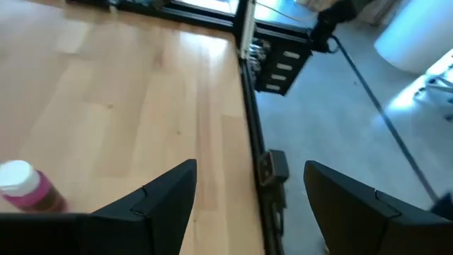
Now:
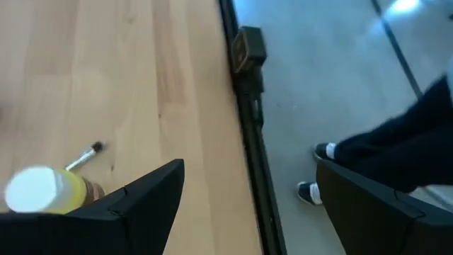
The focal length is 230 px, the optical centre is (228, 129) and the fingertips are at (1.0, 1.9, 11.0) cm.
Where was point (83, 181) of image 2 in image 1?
out of view
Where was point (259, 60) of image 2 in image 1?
[282, 178]
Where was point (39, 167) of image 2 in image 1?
out of view
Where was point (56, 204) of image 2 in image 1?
out of view
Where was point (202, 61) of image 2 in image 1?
[232, 171]
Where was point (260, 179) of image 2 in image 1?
out of view
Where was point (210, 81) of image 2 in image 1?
[238, 190]
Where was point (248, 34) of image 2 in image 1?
[275, 157]
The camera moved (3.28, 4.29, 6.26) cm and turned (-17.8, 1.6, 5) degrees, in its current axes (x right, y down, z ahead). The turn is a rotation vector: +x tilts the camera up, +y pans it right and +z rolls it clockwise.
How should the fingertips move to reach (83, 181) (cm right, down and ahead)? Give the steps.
Match in image 1: out of view, so can't triangulate
Depth by eye ≈ 17.0 cm
Right of the camera ≈ -10.9 cm
Down from the camera ≈ 3.9 cm
From the fingertips = (right, down, depth) − fingertips = (-10.9, 3.9, 17.0) − (1.0, 1.9, 11.0) = (-11.9, 2.0, 6.0) cm
Would closing now pinch that exact spot? no
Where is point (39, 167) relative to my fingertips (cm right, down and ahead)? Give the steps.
Match in image 1: out of view, so can't triangulate
Depth by eye ≈ 13.8 cm
Right of the camera ≈ -11.5 cm
Down from the camera ≈ 2.3 cm
From the fingertips = (right, down, depth) − fingertips = (-11.5, 2.3, 13.8) − (1.0, 1.9, 11.0) = (-12.5, 0.4, 2.8) cm
Would closing now pinch that exact spot? no
